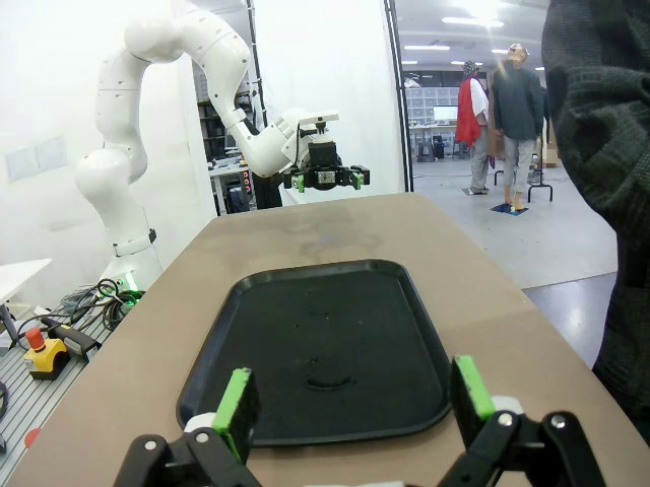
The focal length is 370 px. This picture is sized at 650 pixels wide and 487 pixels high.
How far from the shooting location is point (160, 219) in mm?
1769

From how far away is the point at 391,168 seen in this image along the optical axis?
8.014 ft

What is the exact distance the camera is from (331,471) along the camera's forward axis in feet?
0.81

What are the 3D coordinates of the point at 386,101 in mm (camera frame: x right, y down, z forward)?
(409, -1034, 2275)

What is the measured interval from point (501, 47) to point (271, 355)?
689.1 cm

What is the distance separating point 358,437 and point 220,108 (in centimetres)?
69.8

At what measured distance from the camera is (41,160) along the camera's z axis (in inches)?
66.76

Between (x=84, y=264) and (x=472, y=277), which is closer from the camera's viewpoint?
(x=472, y=277)

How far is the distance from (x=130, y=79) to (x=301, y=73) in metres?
1.72

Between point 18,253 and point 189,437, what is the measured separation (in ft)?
8.99

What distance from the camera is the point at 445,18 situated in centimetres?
442.5

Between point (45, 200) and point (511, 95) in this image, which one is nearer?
point (45, 200)

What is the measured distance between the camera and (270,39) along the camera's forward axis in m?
2.06

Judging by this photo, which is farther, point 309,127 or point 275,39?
point 275,39

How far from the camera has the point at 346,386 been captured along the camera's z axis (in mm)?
338

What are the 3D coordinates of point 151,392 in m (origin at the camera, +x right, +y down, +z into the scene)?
(-0.192, 0.152, 0.352)

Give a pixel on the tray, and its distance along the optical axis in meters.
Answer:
(320, 350), 0.397 meters

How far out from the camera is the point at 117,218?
752 mm
